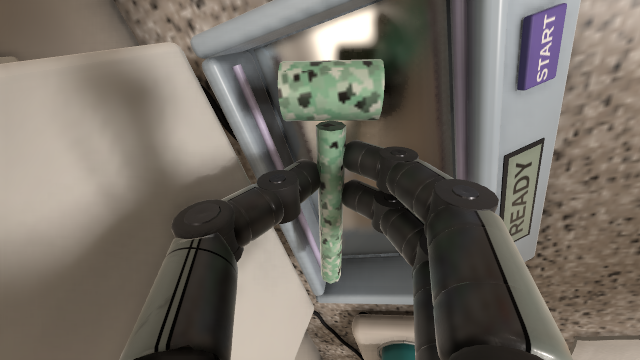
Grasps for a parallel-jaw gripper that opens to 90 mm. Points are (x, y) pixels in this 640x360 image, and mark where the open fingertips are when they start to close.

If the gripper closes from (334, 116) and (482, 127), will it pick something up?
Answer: No

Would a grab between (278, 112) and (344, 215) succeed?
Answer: No

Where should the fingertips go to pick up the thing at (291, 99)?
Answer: [[337, 126], [340, 26]]

